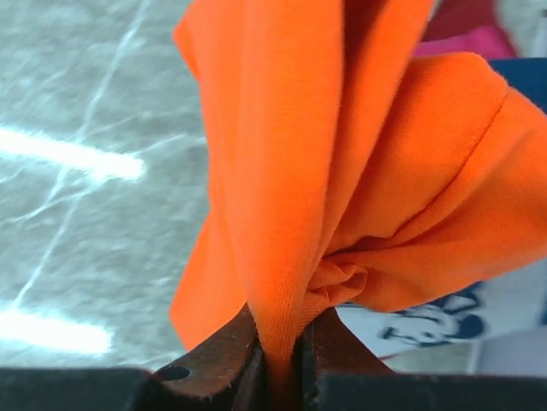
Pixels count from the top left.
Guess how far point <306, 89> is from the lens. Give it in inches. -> 3.5
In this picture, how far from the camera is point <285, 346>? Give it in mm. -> 96
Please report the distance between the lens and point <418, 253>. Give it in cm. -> 12.8
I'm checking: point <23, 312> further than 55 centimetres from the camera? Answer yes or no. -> no
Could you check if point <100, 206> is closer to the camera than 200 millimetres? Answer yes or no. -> no
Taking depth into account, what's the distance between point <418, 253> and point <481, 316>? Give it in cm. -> 22.4
